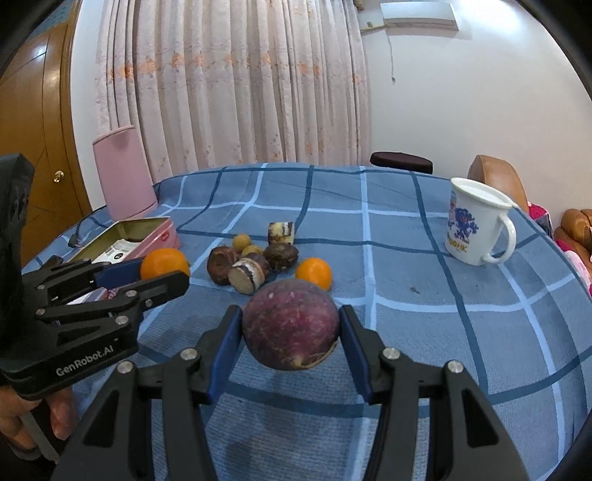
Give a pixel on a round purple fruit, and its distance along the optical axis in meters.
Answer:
[291, 328], 0.093 meters

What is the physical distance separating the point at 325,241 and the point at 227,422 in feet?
0.78

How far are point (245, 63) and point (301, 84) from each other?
0.52m

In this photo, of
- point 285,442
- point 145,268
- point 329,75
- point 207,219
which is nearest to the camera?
point 285,442

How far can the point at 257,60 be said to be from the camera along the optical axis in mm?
1053

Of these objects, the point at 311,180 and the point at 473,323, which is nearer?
the point at 473,323

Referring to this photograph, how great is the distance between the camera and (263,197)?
0.43 m

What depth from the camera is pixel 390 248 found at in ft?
0.89

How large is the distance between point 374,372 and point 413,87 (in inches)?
105.16

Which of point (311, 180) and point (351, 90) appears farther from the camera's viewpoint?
point (351, 90)

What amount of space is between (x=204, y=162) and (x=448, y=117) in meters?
2.30

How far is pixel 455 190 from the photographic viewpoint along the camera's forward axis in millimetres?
218

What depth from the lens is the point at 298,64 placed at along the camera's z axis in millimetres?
1260

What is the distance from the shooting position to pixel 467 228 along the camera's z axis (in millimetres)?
215

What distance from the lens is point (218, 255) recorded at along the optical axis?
237mm

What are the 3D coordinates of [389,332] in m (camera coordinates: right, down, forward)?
(0.082, 0.065, 0.165)

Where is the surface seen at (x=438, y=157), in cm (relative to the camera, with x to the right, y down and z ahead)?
(157.4, -101.9, 185.3)

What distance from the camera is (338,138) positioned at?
1.93 meters
